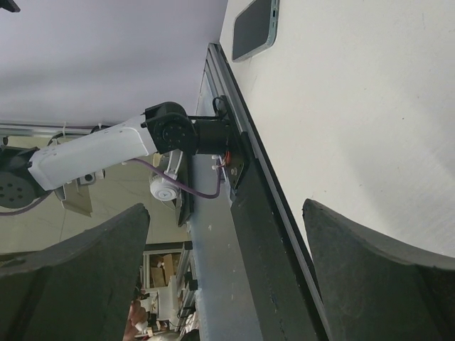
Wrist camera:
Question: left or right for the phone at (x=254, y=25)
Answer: right

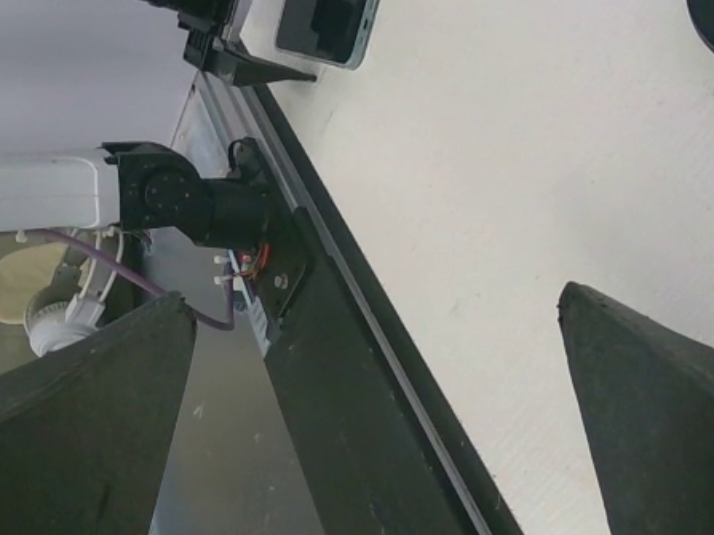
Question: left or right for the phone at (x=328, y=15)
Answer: left

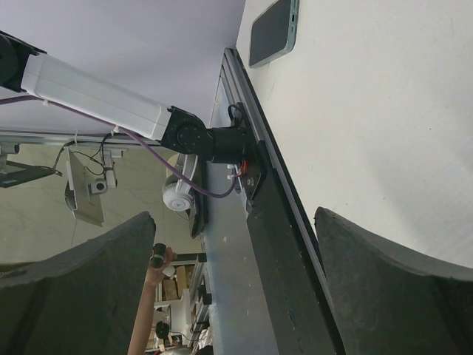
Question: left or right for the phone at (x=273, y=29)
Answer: right

